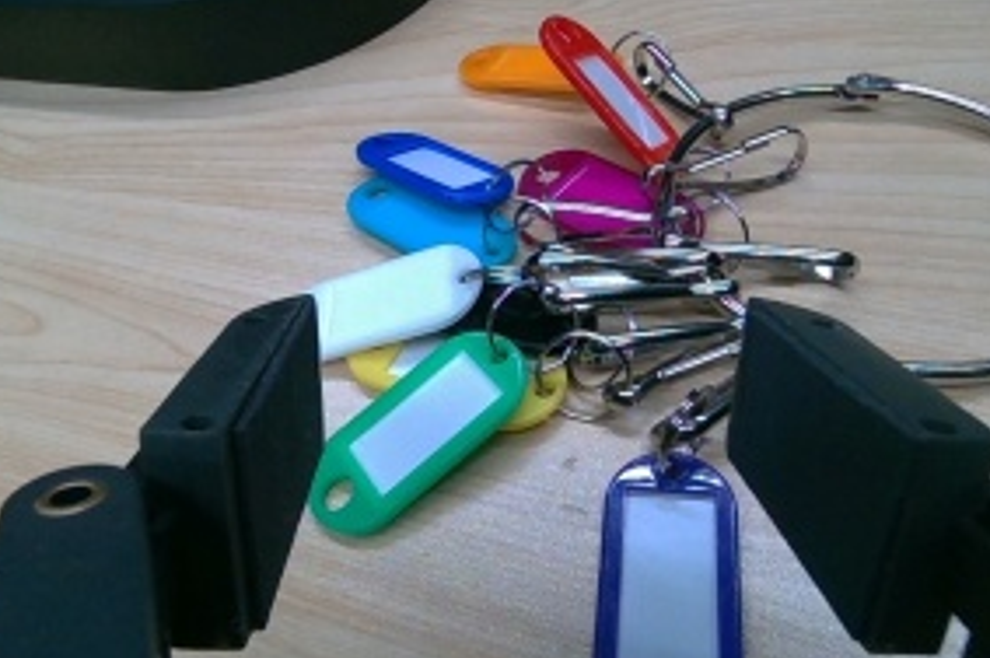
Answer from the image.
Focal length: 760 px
Which way should the camera pan to push the black tray at pixel [47, 8] further from the centre of the view, right or left? Answer: right
If crop_x is updated from the blue tag at pixel [669, 621]'s center x to the green tag at pixel [411, 439]'s center x, does the crop move toward the left or right? Answer: left
In the camera view, does sliding the blue tag at pixel [669, 621] away from the green tag at pixel [411, 439] mean moving it right or left? Answer: right
With y measured upward from the image's bottom edge, which of the green tag at pixel [411, 439] or the blue tag at pixel [669, 621] comes first when sorting by y ascending? Answer: the blue tag
